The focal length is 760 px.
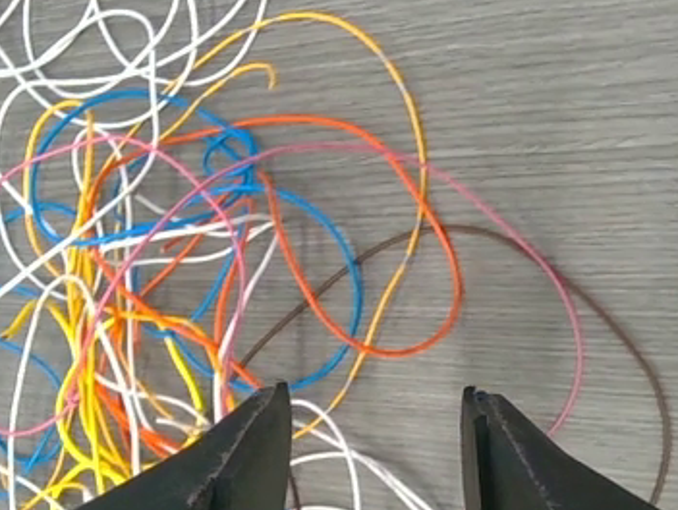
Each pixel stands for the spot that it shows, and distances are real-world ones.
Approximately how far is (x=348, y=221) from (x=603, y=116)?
0.093 meters

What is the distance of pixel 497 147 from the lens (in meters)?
0.253

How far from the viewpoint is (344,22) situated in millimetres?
280

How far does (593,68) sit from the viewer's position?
0.241 metres

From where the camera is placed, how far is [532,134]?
248 millimetres

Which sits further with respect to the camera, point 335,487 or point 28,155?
point 28,155

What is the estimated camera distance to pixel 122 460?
0.304 meters

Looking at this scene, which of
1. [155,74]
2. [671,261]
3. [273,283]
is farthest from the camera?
[155,74]

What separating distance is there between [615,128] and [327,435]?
14.5 cm

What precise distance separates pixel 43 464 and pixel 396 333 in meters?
0.177

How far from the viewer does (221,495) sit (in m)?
0.093

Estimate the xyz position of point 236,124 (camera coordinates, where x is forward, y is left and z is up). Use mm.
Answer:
(294, 38, 49)

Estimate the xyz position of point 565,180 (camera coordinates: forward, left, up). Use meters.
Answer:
(0.242, -0.073, 0.024)

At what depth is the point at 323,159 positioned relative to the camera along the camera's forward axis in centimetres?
28.0

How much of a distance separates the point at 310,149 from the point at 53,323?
14.1 centimetres

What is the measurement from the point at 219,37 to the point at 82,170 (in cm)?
8.3

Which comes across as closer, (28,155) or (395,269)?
(395,269)

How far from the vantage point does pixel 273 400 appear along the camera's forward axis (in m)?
0.134

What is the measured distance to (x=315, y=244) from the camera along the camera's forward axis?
280mm

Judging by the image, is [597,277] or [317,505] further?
[317,505]

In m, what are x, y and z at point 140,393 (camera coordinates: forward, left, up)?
(0.301, 0.078, -0.055)

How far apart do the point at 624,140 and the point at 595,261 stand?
3.9cm

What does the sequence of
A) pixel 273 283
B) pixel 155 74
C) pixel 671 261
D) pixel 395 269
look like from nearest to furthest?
1. pixel 671 261
2. pixel 395 269
3. pixel 273 283
4. pixel 155 74
